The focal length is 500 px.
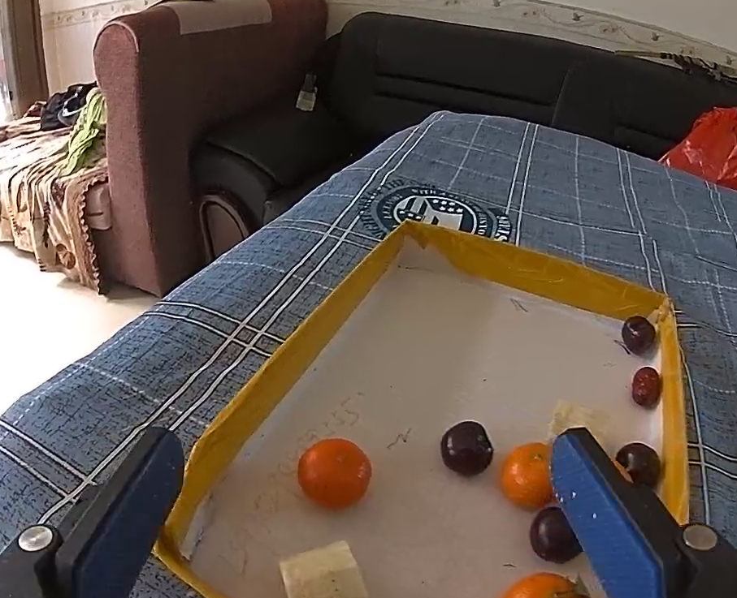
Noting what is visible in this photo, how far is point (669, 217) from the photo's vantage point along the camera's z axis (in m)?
0.563

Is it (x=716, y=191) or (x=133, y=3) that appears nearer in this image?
(x=716, y=191)

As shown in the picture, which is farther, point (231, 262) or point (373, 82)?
point (373, 82)

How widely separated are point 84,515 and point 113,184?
1.529 metres

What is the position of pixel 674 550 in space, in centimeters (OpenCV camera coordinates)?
(5.0, 4.1, 6.3)

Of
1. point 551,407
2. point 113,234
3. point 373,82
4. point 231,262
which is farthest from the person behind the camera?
point 373,82

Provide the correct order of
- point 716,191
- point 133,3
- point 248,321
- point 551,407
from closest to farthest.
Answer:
point 551,407, point 248,321, point 716,191, point 133,3

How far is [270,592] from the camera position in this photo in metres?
0.194

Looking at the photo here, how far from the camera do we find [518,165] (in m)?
0.645

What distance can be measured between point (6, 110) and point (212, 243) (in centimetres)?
217.1

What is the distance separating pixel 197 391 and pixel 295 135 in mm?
1301

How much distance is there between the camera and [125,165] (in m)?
1.293

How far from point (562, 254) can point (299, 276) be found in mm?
254

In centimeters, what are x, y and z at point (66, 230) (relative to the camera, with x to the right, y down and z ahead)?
(-105.9, -23.6, 151.2)

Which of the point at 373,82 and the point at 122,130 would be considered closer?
the point at 122,130

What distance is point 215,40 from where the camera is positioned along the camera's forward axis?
1287 mm

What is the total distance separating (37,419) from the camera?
0.248m

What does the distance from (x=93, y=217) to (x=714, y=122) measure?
1.858m

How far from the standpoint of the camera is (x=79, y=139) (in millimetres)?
1621

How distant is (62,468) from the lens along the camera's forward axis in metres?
0.226

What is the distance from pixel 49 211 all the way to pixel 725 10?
2.523 meters

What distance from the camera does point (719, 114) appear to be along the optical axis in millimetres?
1013

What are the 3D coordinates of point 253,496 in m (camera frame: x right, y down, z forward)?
(-0.059, 0.101, 0.236)
